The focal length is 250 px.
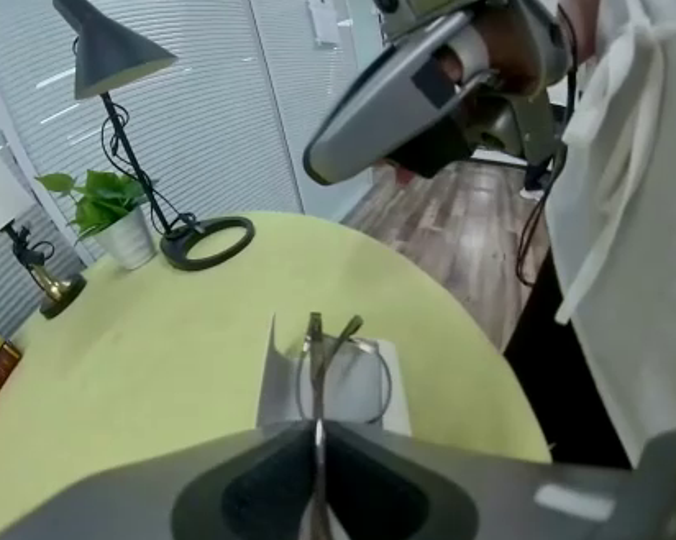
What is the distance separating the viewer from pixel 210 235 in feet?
1.379

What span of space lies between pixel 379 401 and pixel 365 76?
21.0 centimetres

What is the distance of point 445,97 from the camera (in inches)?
3.79

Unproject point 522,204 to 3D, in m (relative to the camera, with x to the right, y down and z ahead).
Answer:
(1.607, -0.596, 1.925)

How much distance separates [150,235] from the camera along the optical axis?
1.302 feet

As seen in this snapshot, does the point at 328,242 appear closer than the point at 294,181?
Yes

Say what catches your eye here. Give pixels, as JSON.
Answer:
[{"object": "white glasses case", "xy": [389, 370]}]

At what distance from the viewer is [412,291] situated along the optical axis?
24.6 cm

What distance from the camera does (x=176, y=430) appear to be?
15.1cm

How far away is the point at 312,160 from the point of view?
110mm

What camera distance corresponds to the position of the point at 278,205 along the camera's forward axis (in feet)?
4.370

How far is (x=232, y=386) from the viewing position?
0.183m

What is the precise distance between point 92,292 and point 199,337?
1.166 ft

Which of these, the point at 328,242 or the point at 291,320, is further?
the point at 328,242

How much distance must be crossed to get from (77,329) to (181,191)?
69.5 centimetres

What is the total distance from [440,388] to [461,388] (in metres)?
0.016

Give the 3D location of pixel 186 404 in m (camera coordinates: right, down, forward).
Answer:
(-0.130, 0.116, 0.171)

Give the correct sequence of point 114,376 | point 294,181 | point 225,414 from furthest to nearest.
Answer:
point 294,181, point 114,376, point 225,414
